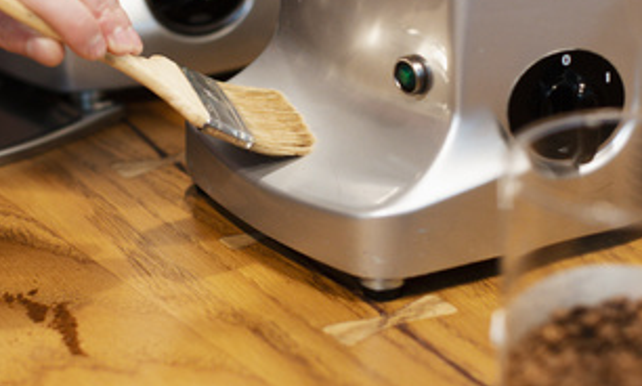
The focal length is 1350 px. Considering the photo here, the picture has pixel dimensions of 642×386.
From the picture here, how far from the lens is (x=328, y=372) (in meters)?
0.61

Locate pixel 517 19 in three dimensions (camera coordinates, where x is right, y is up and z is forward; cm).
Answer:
(9, 8, 65)

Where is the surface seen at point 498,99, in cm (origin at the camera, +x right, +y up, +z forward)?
(9, 5, 66)

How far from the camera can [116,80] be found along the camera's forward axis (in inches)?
34.2

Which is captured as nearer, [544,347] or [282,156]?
[544,347]

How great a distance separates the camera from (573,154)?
0.60m

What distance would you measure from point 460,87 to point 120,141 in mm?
272

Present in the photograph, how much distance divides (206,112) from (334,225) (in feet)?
0.27

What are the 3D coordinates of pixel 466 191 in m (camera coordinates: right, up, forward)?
(0.07, 0.00, 0.65)

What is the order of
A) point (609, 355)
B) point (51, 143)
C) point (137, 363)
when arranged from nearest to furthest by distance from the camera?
point (609, 355), point (137, 363), point (51, 143)

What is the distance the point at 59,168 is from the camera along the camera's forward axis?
0.81 m

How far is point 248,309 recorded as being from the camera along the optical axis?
655 mm

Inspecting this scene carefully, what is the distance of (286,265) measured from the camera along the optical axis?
696 mm

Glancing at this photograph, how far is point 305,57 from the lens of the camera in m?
0.74

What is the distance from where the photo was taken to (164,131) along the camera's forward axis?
855 millimetres

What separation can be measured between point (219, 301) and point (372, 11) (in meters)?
0.17

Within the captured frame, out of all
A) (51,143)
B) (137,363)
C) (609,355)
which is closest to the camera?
(609,355)

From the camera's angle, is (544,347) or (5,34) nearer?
(544,347)

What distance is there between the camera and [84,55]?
2.11ft

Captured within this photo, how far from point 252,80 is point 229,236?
9 centimetres

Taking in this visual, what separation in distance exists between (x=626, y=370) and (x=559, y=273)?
0.06 metres

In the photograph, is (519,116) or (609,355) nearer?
(609,355)
